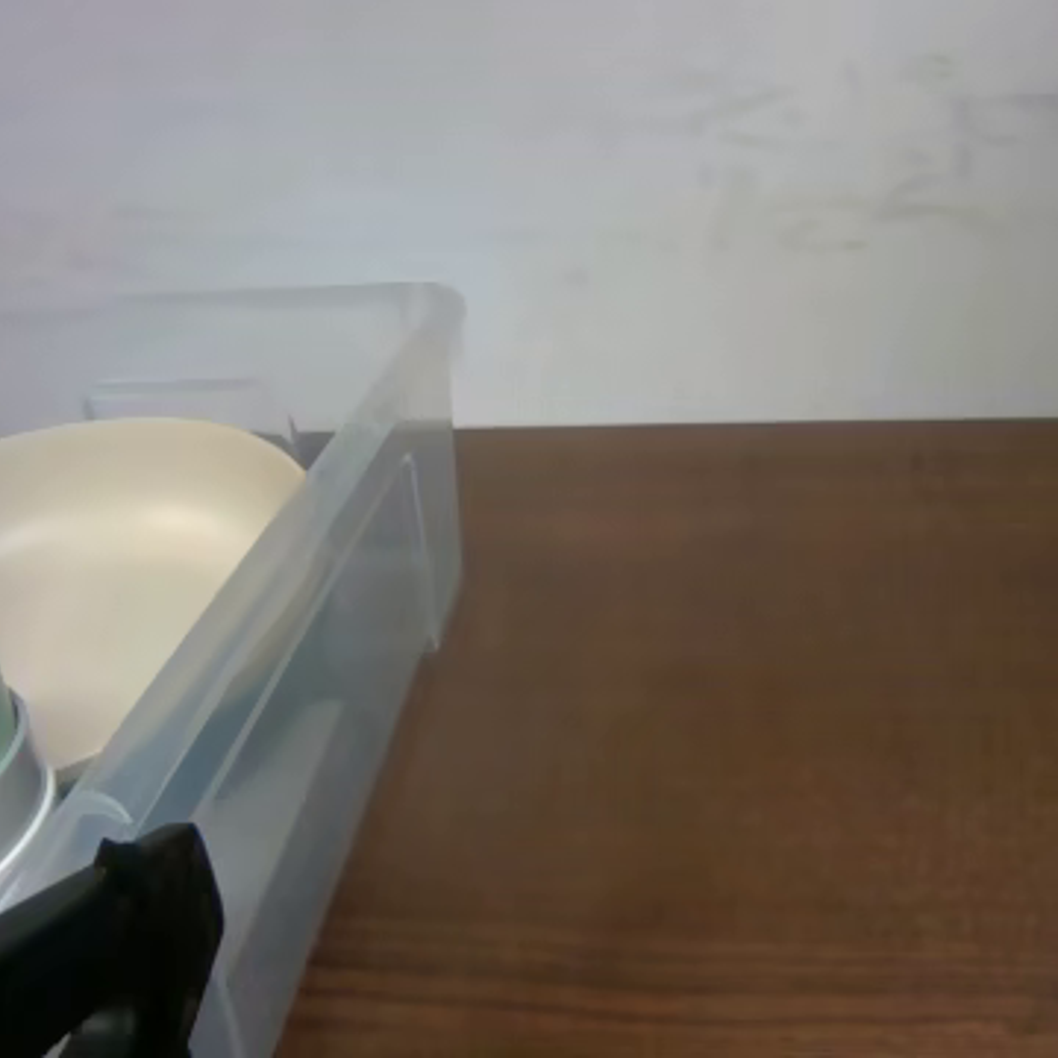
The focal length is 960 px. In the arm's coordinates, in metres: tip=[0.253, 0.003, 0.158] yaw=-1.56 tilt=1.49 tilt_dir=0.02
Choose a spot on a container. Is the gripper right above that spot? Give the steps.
Container: at (104, 357)
Spot straight below the gripper: below the picture
Error right in the picture ≈ -0.266 m
Error up in the picture ≈ 0.347 m
Picture right, in the arm's axes = (cos(yaw), sin(yaw)) = (cos(-1.56), sin(-1.56)) = (0.011, -1.000)
Picture up, in the arm's axes = (-sin(yaw), cos(yaw)) = (1.000, 0.011)
Move = error right × picture right + error up × picture up = -0.266 × (0.011, -1.000) + 0.347 × (1.000, 0.011) = (0.344, 0.270) m
New position = tip + move = (0.253, 0.003) + (0.344, 0.270) = (0.597, 0.273) m
Length of the move = √(0.344² + 0.270²) = 0.437 m
Lined up (within 0.02 m)? 0.437 ≥ 0.02, so no
